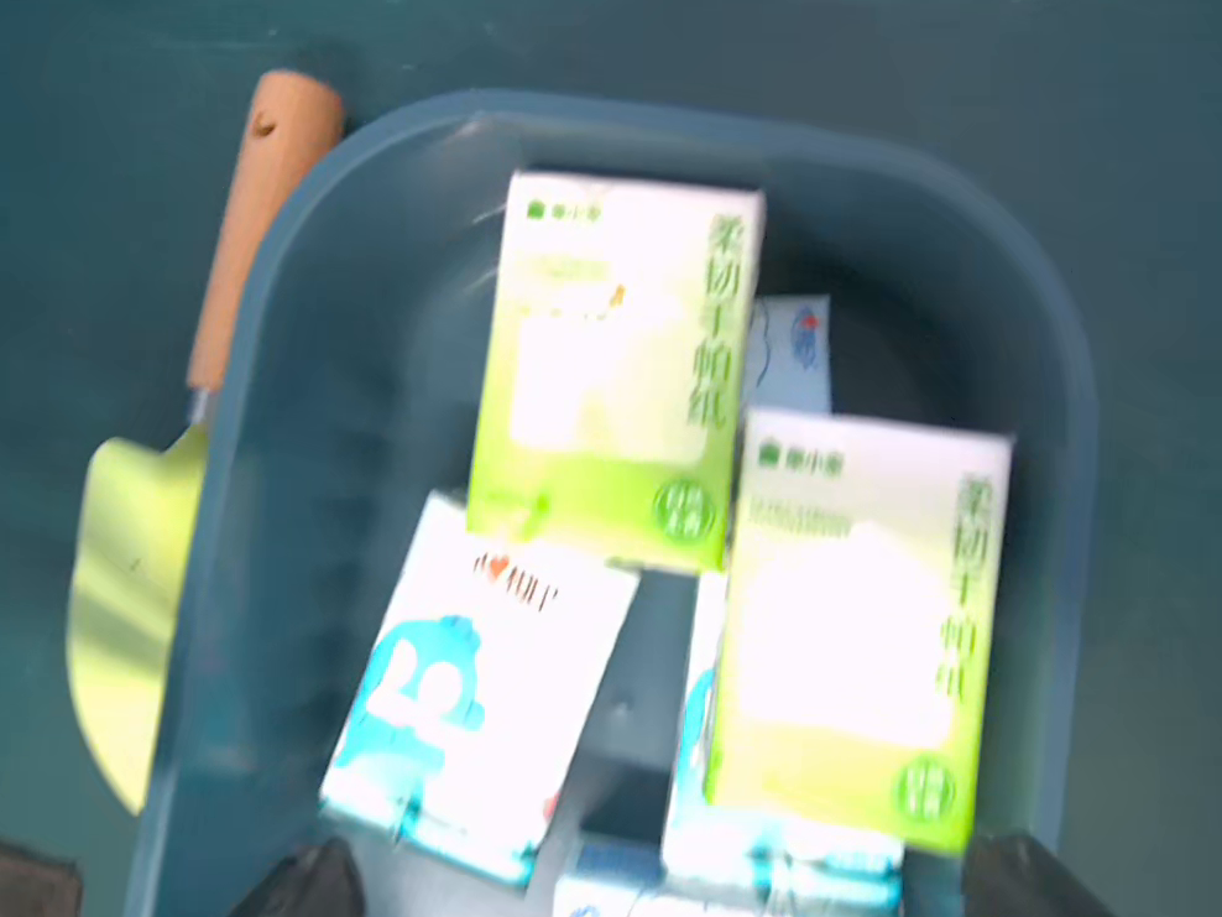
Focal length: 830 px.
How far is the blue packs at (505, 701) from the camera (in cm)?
19.1
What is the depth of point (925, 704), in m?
0.162
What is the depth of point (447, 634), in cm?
19.1
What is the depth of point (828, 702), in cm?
16.4
